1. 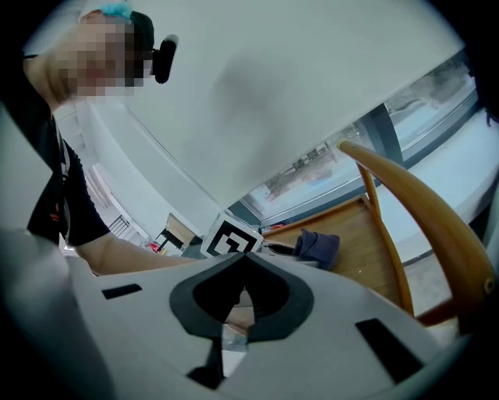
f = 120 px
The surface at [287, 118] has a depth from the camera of 35 centimetres.
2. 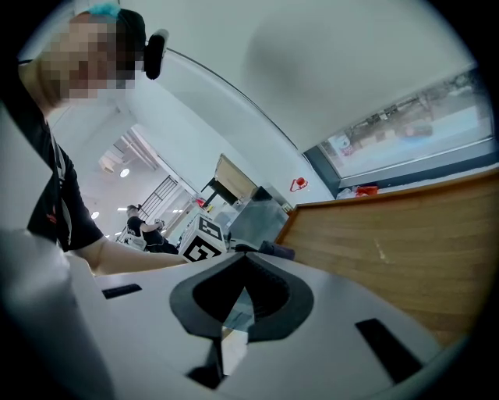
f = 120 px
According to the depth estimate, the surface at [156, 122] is 76 centimetres from the camera.
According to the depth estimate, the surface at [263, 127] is 47 centimetres from the camera.
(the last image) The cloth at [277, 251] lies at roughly 23 centimetres from the camera.
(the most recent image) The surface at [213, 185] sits 61 centimetres from the camera.
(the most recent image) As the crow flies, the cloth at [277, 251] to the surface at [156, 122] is 125 centimetres.
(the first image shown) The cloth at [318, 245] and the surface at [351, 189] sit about 53 centimetres from each other.
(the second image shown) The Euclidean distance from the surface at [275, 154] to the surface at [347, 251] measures 42 centimetres.
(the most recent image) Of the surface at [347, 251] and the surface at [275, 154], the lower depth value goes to the surface at [347, 251].
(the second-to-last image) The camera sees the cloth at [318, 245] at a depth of 17 centimetres.
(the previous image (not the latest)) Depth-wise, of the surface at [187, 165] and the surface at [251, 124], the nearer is the surface at [251, 124].
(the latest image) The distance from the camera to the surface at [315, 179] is 55 centimetres.
